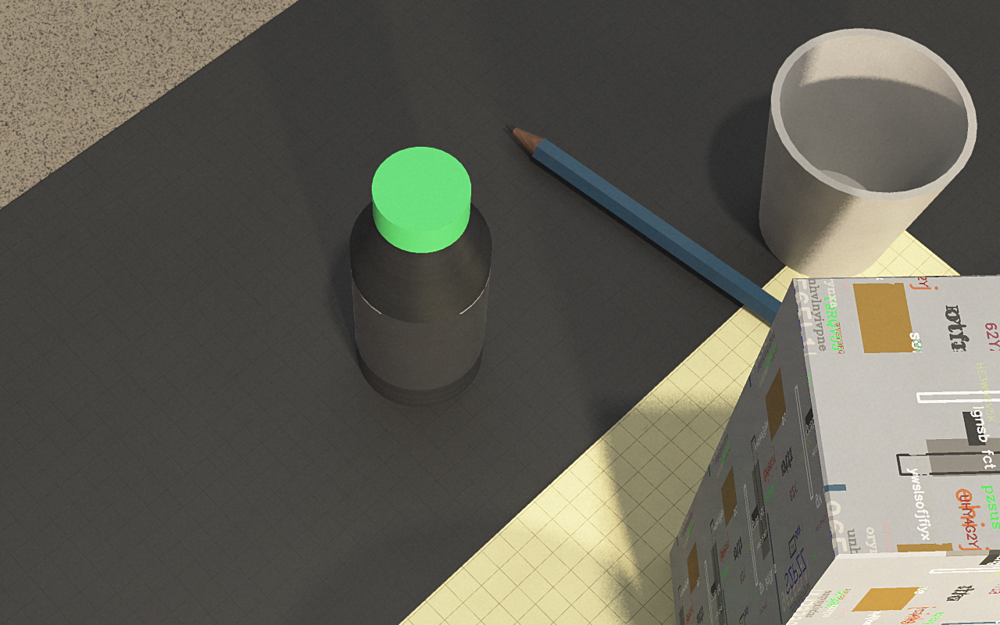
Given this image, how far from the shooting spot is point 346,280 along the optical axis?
1.924 ft

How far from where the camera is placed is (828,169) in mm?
613

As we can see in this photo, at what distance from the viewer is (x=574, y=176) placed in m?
0.602

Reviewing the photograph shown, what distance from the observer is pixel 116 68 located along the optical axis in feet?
4.802

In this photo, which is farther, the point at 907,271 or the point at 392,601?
the point at 907,271

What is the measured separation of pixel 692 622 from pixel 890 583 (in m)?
0.154

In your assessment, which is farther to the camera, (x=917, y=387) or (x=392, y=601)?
(x=392, y=601)

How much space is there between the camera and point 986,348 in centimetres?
36.0

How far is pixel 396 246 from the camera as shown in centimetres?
48.1

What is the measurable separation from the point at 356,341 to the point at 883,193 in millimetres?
188

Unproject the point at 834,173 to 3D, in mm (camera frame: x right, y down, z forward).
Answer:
(130, -54, 614)

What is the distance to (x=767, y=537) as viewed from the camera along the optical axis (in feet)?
1.302

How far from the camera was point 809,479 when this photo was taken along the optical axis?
13.98 inches

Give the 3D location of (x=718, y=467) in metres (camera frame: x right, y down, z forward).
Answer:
(0.063, 0.045, 0.456)

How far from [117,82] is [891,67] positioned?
3.369ft

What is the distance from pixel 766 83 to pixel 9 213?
0.986ft

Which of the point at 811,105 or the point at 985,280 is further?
the point at 811,105

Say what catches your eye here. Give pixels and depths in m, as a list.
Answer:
- bottle [420, 280]: 0.489 m
